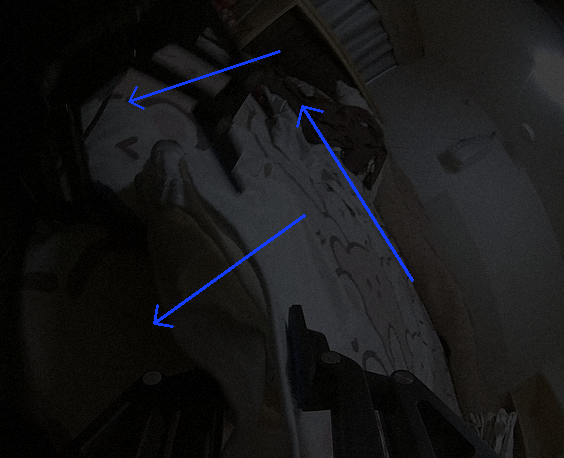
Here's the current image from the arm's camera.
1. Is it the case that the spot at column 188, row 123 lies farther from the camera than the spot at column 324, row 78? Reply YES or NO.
NO
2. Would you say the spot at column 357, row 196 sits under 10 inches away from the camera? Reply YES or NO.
NO
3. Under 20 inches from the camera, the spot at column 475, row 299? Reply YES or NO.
NO
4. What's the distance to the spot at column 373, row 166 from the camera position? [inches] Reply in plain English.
Approximately 30.7 inches.
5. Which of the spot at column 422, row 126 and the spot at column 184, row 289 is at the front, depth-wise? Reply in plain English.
The spot at column 184, row 289, it seems.
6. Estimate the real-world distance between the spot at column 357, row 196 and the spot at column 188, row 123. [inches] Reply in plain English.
Just about 24.8 inches.
